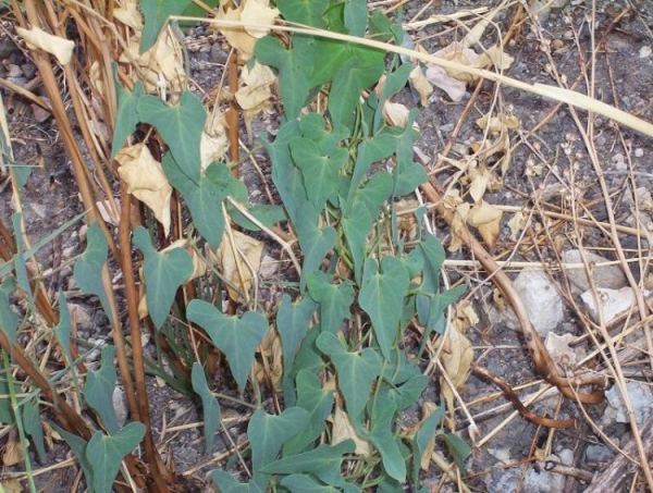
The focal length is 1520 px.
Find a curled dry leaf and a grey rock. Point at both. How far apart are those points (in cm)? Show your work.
Curled dry leaf: at (457, 350), depth ≈ 106.7 cm
Grey rock: at (598, 272), depth ≈ 117.4 cm
Difference in the image plane ≈ 12.9 cm
Depth difference = 117.4 - 106.7 = 10.7 cm
Straight-line distance = √(difference in the image plane² + depth difference²) = √(12.9² + 10.7²) = 16.8 cm
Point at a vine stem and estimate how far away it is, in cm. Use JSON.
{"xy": [136, 345], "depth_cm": 101.7}
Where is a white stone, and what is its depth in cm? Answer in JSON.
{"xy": [540, 300], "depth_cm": 115.5}
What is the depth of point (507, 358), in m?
1.156
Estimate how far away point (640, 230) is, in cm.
117.1
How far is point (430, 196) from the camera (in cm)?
109.9
